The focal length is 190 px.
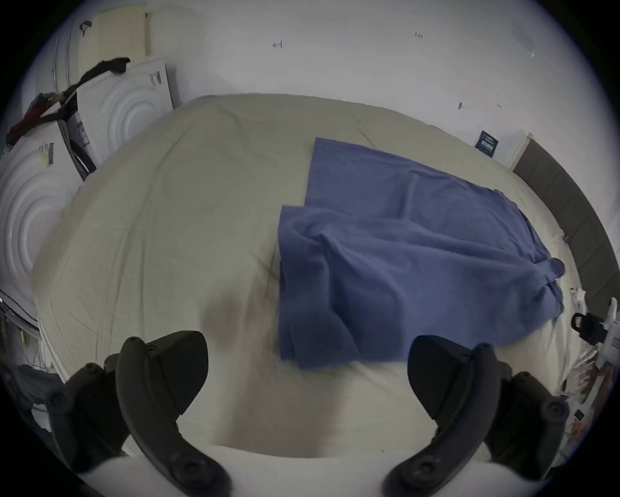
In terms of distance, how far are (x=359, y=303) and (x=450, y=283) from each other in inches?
4.63

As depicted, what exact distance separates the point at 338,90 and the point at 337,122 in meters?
0.536

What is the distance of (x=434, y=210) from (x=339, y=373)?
9.79 inches

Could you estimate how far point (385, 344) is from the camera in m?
0.129

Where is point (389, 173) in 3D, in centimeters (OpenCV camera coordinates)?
(13.0, -12.2, 27.1)

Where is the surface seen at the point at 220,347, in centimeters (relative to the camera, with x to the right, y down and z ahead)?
(-7.2, 7.9, 12.6)

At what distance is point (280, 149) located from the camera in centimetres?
29.3

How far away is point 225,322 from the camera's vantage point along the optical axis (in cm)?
13.8

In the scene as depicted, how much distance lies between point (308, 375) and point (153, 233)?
0.234 meters

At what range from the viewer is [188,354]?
63 millimetres

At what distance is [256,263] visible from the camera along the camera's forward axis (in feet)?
0.564

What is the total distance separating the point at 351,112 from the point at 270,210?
0.533 m

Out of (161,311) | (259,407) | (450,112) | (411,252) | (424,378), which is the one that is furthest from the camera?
(450,112)

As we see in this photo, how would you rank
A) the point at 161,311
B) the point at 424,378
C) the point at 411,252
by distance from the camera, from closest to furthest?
the point at 424,378, the point at 161,311, the point at 411,252

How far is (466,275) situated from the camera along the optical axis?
173mm

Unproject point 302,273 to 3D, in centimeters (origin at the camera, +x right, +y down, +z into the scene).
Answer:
(-0.6, 2.2, 16.0)

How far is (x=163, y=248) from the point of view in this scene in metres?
0.170

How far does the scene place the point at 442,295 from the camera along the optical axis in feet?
0.525

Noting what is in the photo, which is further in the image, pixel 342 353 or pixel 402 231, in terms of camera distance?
pixel 402 231

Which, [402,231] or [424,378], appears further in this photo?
[402,231]

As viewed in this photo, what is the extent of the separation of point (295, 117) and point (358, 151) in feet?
0.764

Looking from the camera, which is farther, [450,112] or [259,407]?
[450,112]

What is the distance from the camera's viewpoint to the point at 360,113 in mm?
508
